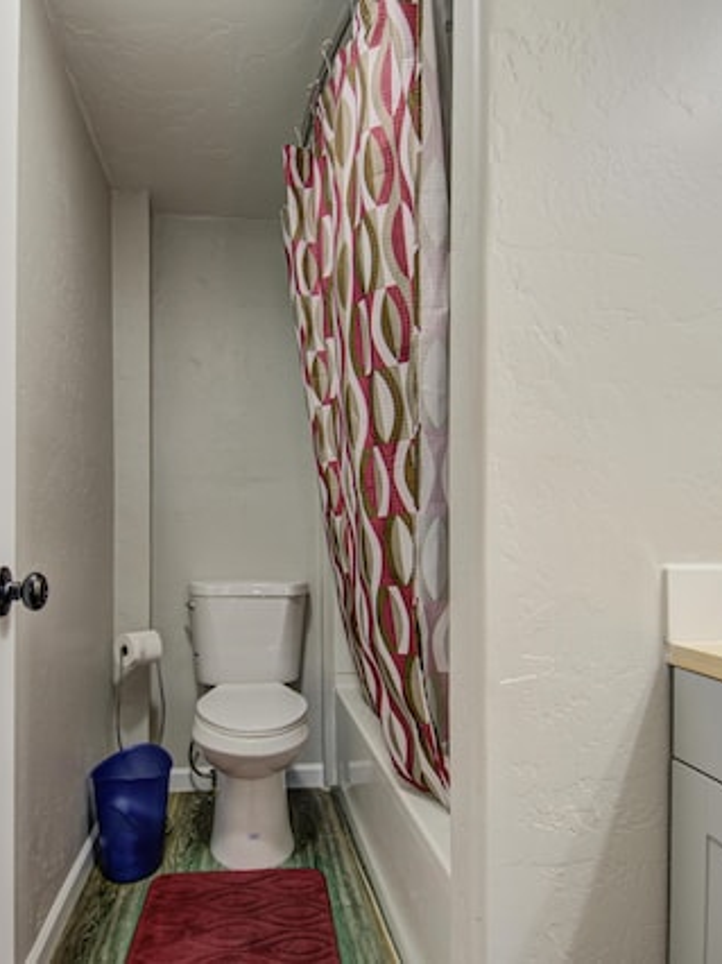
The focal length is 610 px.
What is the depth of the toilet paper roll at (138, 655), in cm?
223.4
